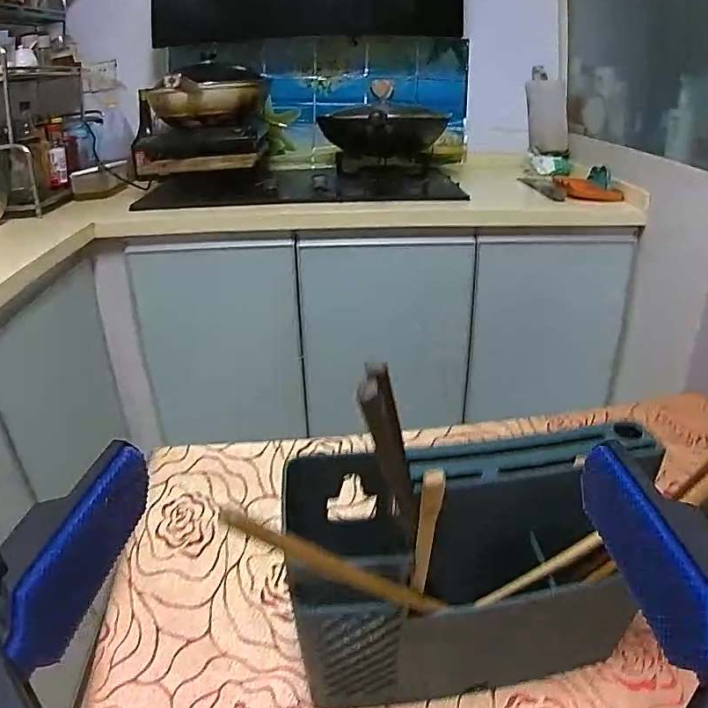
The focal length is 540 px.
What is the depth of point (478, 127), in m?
1.530
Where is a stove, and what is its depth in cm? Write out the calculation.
Position in the image: (437, 184)
Opposite edges: (152, 189), (453, 180)
Apparent size = √((453 - 152)² + (189 - 180)²) = 301 px
True size ≈ 75.2 cm
Distance = focal length · true size / apparent size = 540 · 75.2 / 301 = 134.9 cm
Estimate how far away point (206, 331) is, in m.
1.132
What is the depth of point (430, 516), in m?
0.196
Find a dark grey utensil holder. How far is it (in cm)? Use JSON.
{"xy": [510, 510], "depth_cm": 26.3}
